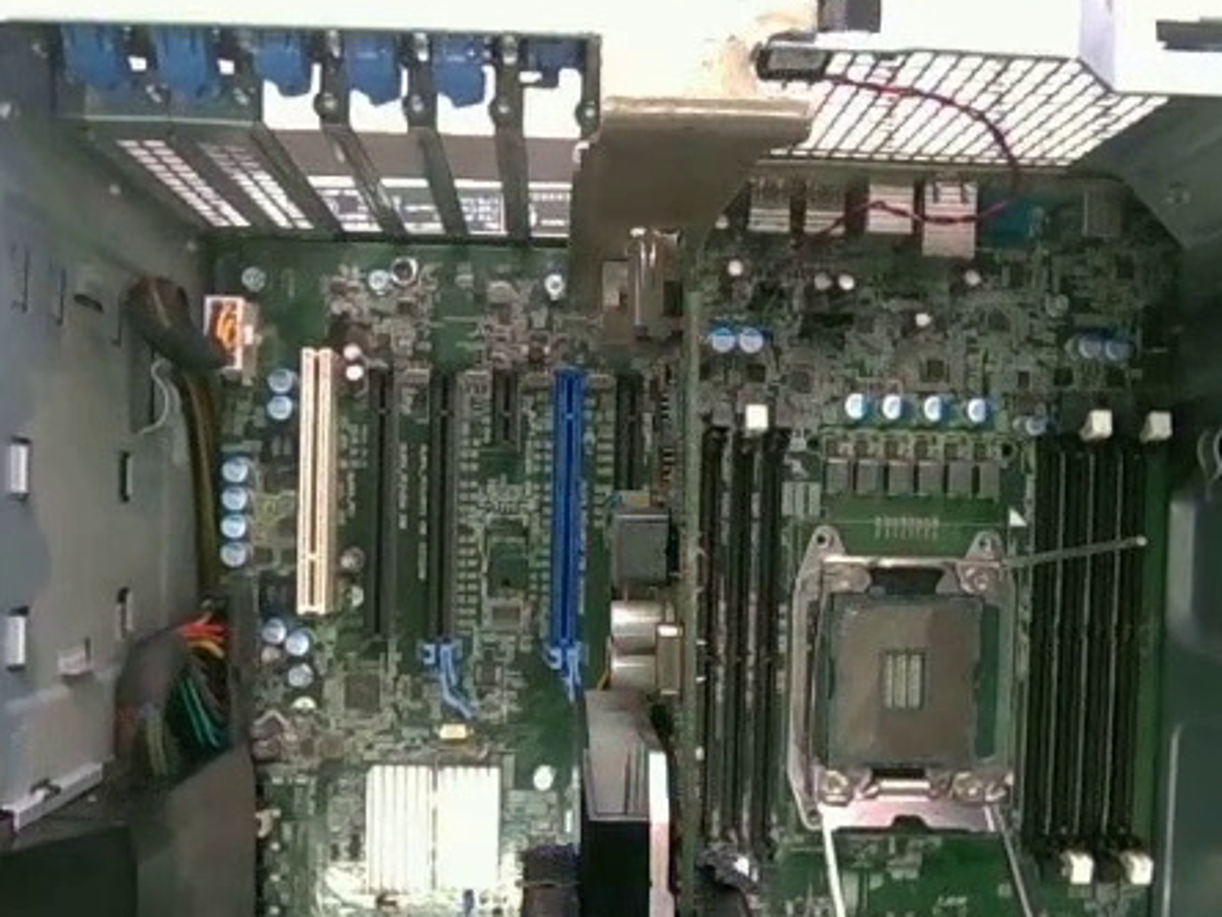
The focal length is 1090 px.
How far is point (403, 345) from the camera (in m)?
0.362
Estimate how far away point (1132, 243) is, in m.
0.367
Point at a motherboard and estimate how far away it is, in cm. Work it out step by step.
Pixel: (868, 466)
Endpoints: (232, 570), (1157, 602)
Size in pixels = √((1157 − 232)² + (602 − 570)²) = 926 px
True size ≈ 31.4 cm
Distance = focal length × true size / size in pixels = 1090 × 31.4 / 926 = 37.0 cm
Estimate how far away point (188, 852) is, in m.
0.286
